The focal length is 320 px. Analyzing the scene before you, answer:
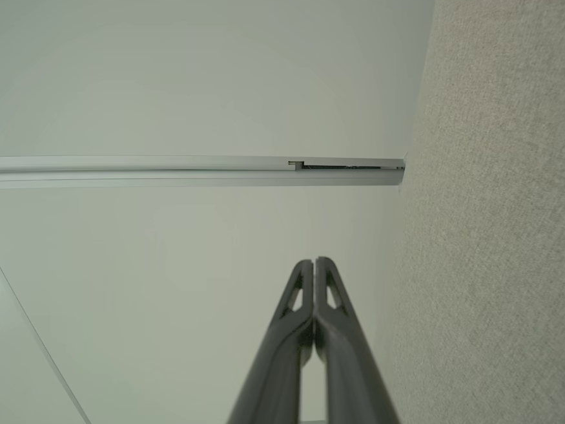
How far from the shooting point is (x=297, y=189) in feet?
2.449

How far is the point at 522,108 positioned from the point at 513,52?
44 mm

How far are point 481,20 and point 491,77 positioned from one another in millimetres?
60

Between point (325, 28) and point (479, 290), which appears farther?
point (325, 28)

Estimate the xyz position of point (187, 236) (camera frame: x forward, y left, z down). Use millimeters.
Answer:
(798, 232, 61)

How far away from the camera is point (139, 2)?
0.621 metres

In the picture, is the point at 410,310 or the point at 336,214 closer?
the point at 410,310

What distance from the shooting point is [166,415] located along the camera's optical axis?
1020 mm

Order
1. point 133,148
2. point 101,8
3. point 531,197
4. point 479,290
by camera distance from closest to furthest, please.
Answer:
point 531,197 < point 479,290 < point 101,8 < point 133,148

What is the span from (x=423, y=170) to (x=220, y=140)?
18.66 inches

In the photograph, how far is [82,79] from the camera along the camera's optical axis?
669 mm

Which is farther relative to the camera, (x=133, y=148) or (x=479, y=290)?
(x=133, y=148)

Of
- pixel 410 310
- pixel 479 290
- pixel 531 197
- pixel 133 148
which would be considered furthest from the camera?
pixel 133 148

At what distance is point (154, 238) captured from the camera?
31.52 inches

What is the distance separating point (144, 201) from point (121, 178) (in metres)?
0.066

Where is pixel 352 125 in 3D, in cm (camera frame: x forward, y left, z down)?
(68.3, -14.8, -18.4)

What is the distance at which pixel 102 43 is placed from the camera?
0.645m

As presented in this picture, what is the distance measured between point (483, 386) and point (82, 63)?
0.804 m

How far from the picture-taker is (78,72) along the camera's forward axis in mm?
662

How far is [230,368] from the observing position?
3.104ft

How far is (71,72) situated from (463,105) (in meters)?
0.701

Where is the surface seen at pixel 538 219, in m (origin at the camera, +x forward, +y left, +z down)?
(0.166, -0.144, 0.004)

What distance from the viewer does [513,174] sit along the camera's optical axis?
7.52 inches
